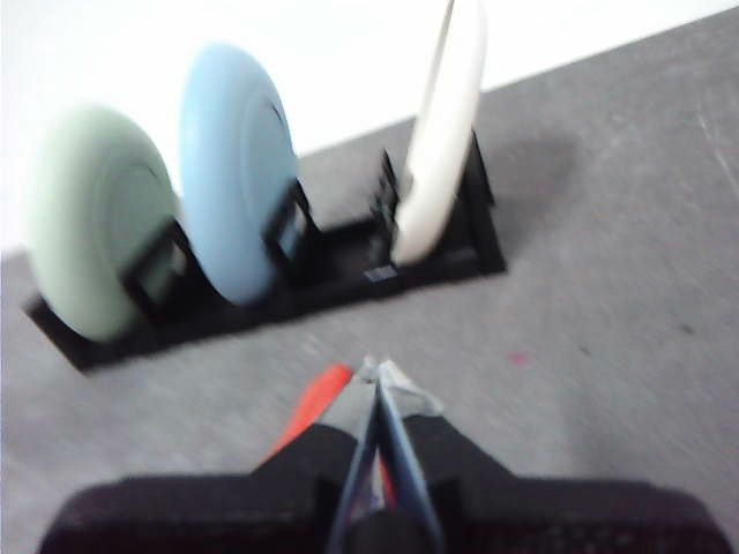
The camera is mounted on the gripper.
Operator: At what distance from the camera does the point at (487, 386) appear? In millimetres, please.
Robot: Approx. 299 mm.
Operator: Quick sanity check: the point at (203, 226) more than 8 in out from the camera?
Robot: Yes.
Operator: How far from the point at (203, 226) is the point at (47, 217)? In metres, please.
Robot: Approx. 0.115 m.
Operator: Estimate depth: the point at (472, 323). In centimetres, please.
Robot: Approx. 34.8 cm.
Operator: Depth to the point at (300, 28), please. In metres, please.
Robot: Approx. 0.690 m.
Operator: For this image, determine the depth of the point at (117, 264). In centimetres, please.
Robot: Approx. 42.0 cm.
